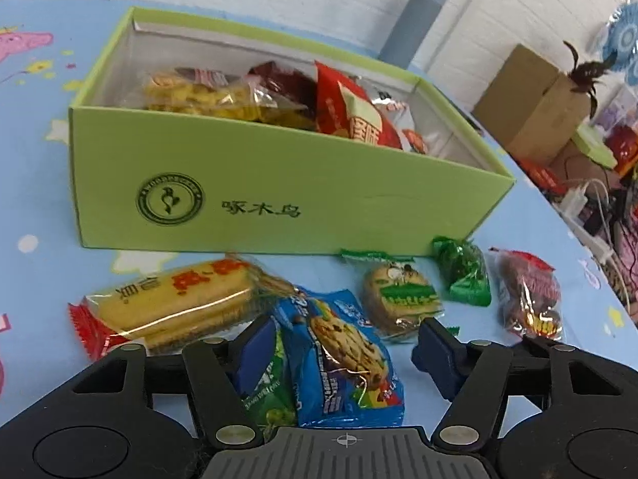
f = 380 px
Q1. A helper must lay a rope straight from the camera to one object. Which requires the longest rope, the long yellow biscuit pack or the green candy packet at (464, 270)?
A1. the green candy packet

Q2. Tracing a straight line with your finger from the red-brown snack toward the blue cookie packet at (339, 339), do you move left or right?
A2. left

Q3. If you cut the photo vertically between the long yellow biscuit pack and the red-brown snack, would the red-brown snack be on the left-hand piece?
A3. no

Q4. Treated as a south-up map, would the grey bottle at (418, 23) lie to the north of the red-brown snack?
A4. no

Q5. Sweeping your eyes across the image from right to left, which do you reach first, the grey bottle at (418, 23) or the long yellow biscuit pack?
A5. the grey bottle

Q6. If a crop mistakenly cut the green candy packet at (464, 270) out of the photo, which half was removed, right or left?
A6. right

